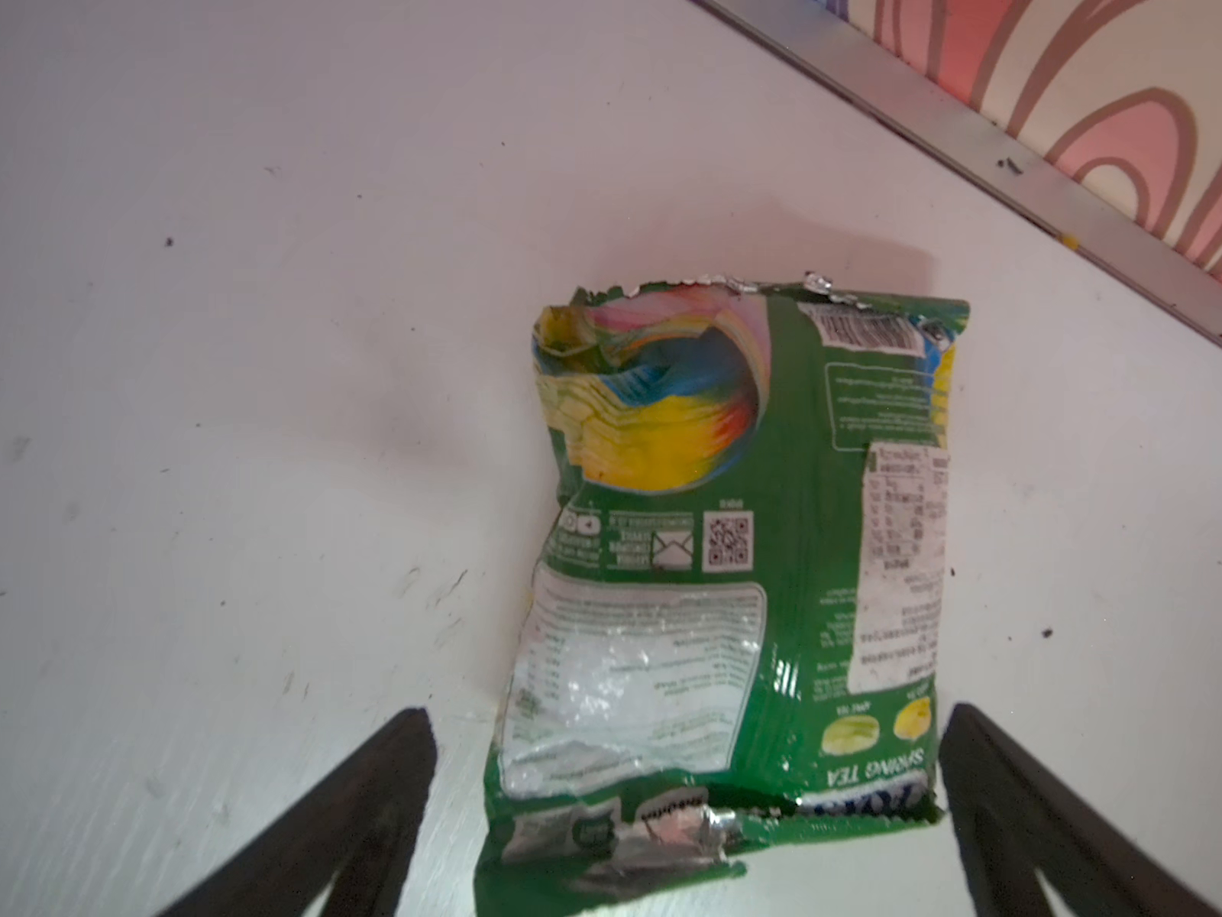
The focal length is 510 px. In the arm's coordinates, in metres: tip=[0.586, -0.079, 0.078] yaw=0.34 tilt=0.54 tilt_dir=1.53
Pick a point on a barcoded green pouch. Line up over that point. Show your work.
Barcoded green pouch: at (716, 717)
Going straight down, the gripper lands at: (656, 693)
Error right in the image ≈ 0.015 m
Error up in the image ≈ -0.008 m
Image right, in the arm's axes = (cos(yaw), sin(yaw)) = (cos(0.34), sin(0.34)) = (0.943, 0.333)
Image up, in the arm's axes = (-sin(yaw), cos(yaw)) = (-0.333, 0.943)
Move = error right × image right + error up × image up = 0.015 × (0.943, 0.333) + (-0.008) × (-0.333, 0.943) = (0.017, -0.003) m
New position = tip + move = (0.586, -0.079) + (0.017, -0.003) = (0.603, -0.082) m
Length of the move = √(0.017² + (-0.003)²) = 0.017 m
Lined up already (within 0.02 m)? 0.017 < 0.02, so yes
